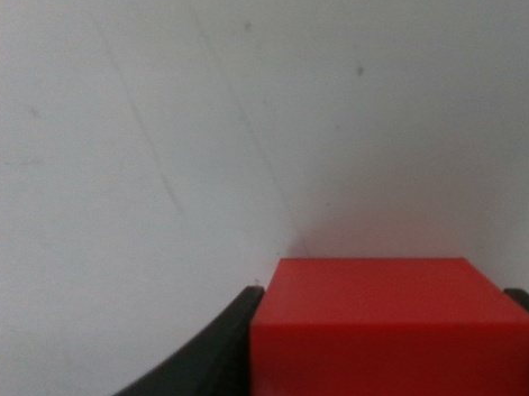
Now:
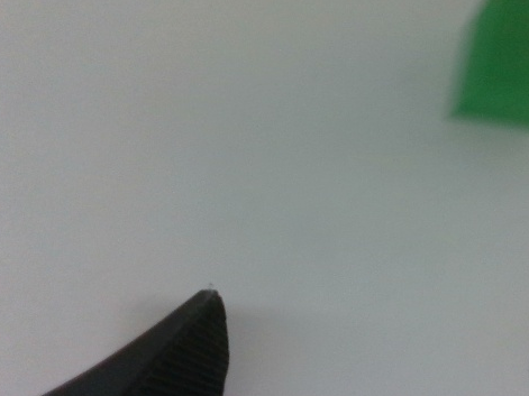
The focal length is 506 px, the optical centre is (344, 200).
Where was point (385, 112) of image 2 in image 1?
out of view
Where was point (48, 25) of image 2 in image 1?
out of view
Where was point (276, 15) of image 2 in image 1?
out of view
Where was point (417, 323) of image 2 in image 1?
out of view
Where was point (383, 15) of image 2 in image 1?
out of view
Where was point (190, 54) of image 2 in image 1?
out of view
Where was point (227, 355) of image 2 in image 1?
on the gripper
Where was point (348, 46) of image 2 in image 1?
out of view
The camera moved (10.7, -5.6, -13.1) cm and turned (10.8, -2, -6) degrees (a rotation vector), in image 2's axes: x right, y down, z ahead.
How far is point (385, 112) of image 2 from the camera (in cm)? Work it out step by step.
Match in image 1: out of view, so can't triangulate
Estimated depth ≈ 27.3 cm
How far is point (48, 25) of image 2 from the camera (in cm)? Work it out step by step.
Match in image 1: out of view, so can't triangulate
Estimated depth ≈ 27.2 cm
